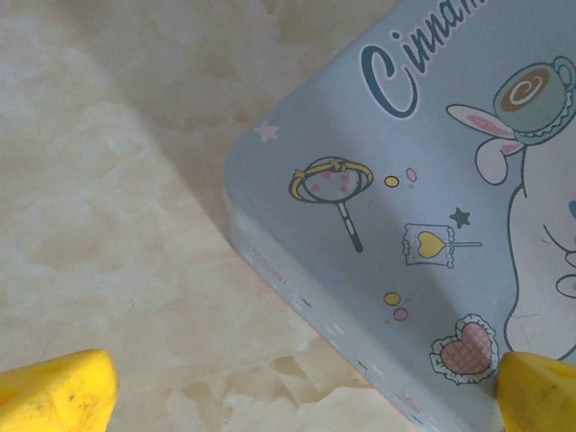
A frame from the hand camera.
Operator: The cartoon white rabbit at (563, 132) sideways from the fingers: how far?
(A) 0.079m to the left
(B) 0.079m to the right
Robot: B
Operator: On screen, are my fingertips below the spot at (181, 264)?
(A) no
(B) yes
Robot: B
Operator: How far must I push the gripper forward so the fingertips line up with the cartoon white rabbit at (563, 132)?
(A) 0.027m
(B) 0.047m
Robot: B
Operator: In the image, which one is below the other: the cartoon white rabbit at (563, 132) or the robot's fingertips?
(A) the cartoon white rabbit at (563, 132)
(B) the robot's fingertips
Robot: B
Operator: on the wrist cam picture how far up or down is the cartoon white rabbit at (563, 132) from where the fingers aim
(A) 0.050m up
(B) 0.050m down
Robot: A
